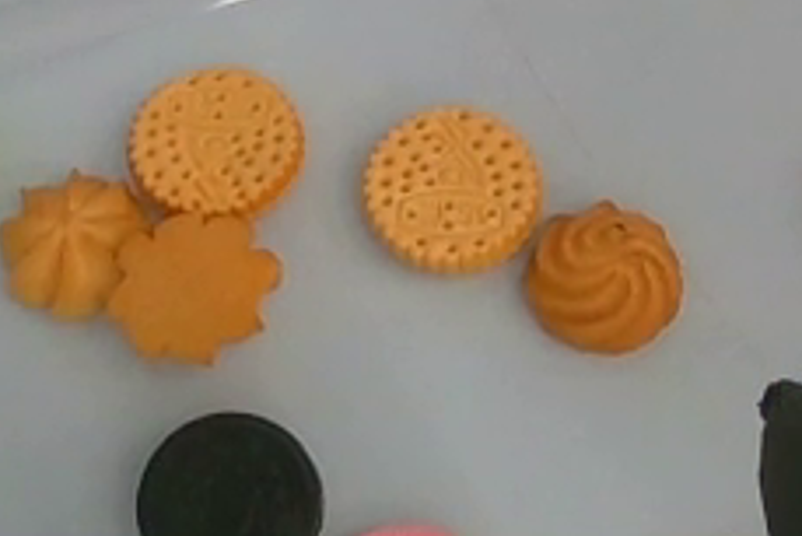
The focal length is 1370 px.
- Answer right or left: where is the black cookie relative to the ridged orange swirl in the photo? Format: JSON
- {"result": "left"}
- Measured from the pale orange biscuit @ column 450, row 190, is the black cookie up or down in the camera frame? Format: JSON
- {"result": "down"}
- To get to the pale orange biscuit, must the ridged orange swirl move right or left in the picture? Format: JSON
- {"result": "left"}
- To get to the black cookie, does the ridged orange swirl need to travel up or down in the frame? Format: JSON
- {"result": "down"}
